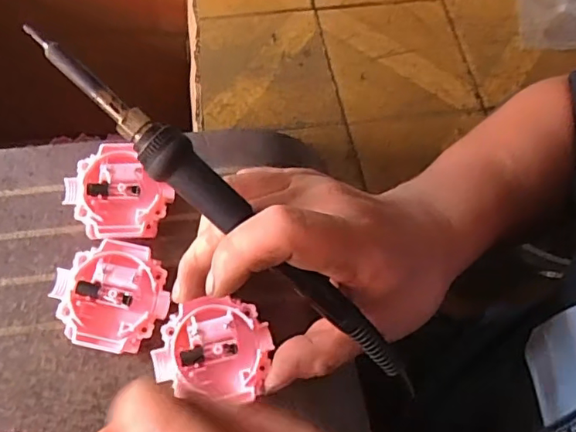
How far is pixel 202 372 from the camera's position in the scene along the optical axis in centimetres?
24.3

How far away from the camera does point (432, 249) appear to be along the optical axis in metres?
0.266

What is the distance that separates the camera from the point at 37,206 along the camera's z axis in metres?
0.272

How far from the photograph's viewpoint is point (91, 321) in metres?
0.245

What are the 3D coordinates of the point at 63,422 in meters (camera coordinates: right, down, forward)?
(-0.105, 0.096, 0.238)

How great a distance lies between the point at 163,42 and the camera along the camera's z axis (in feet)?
2.622

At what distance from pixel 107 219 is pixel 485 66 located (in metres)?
1.146

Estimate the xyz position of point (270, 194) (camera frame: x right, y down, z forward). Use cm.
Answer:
(-1.0, -1.0, 24.6)

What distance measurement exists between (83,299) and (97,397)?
0.152ft

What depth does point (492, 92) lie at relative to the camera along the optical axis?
121.9cm

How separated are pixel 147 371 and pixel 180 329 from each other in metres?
0.028

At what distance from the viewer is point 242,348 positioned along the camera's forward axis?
0.820 feet

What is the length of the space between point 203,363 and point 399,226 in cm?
11.0

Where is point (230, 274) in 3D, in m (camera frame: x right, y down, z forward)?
(-0.024, 0.023, 0.208)

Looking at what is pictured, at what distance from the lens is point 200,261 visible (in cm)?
23.9

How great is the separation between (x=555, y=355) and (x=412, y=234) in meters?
0.107

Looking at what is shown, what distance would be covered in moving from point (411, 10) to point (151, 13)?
0.747 metres

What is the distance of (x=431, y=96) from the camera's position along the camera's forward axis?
1.180 meters

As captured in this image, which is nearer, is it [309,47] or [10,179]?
[10,179]
